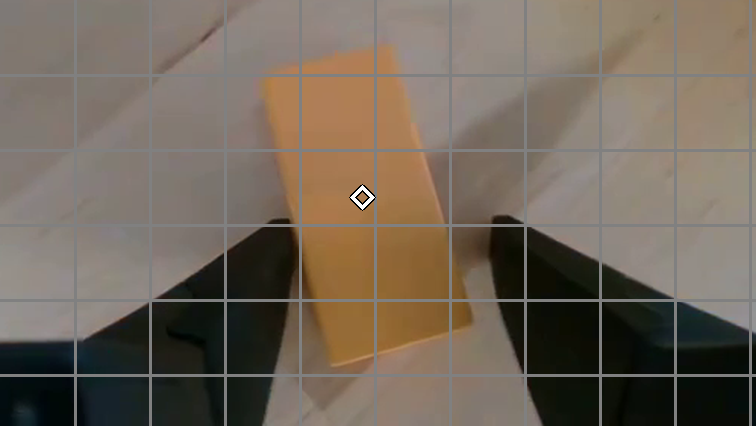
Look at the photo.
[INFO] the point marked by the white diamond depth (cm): 10
